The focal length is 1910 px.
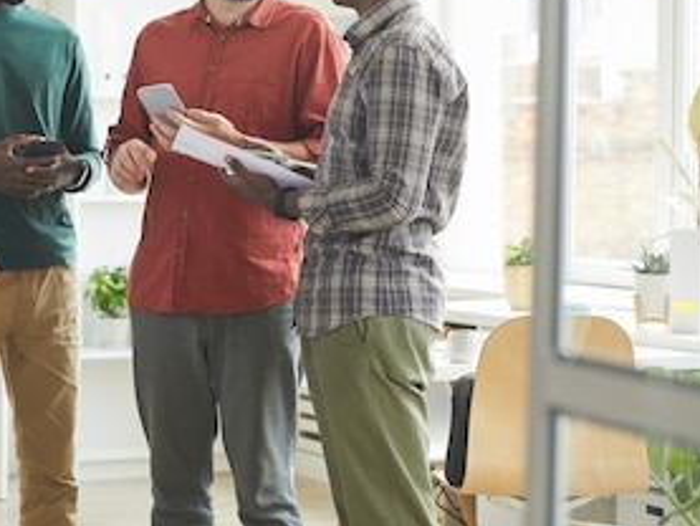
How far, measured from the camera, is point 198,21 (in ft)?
12.6

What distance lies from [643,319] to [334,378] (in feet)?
5.74

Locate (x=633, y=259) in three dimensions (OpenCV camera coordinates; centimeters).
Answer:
(25, 0, 167)

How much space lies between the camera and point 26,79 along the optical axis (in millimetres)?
3894

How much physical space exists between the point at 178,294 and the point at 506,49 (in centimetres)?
323

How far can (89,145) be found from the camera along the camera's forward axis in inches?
161

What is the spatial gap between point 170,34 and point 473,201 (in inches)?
117

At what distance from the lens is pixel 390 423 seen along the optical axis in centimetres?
336

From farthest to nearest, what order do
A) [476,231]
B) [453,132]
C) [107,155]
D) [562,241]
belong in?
[476,231], [107,155], [453,132], [562,241]

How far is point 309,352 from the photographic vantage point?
11.2 ft

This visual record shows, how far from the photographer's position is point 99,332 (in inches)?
273

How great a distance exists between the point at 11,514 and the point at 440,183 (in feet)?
10.5

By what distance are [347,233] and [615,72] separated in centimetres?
180

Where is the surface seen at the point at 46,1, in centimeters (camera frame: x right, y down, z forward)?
(-114, -99, 716)

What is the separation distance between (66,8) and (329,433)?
3873mm

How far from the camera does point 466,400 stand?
4.39 meters

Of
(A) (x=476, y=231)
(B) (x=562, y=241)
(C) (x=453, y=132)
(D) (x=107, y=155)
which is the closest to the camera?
(B) (x=562, y=241)

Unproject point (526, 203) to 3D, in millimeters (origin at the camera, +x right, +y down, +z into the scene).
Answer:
(588, -198, 6368)

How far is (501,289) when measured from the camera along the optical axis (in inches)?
243

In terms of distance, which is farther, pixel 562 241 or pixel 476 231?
pixel 476 231

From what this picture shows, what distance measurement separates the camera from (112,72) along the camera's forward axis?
7.05 m

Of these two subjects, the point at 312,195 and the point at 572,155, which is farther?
the point at 312,195

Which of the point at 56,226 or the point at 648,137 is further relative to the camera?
the point at 56,226
